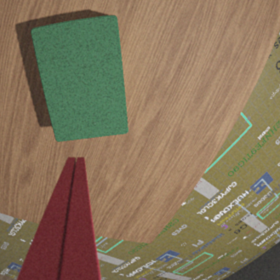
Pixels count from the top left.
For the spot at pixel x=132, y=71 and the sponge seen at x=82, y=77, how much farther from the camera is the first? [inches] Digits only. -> 1.5
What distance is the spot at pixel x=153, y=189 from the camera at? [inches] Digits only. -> 11.9
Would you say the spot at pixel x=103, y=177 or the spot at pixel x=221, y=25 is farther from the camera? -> spot at pixel x=103, y=177
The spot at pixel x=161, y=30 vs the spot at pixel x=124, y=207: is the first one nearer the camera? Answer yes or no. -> Yes.
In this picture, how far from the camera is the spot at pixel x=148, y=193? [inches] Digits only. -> 12.0
